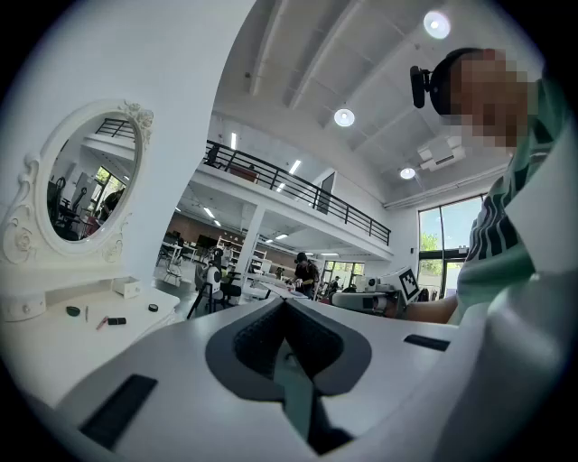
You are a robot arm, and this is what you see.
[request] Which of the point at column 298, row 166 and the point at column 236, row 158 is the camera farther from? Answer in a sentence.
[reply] I'd go with the point at column 298, row 166.
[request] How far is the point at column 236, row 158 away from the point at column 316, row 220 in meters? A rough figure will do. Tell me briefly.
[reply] roughly 2.7 m
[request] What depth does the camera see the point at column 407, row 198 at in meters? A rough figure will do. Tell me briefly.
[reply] Depth: 4.0 m.
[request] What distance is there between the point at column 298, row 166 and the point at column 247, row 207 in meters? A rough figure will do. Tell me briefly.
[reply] ~3.0 m
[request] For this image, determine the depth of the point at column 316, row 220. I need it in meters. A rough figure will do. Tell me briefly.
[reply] Roughly 3.6 m.
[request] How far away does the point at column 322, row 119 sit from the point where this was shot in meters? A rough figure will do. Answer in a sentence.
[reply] It's roughly 3.8 m from the lens.
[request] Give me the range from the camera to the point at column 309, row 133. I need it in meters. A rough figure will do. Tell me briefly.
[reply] Somewhere near 3.9 m.
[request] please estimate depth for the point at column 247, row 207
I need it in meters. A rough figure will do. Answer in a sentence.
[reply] It's roughly 3.6 m from the lens.
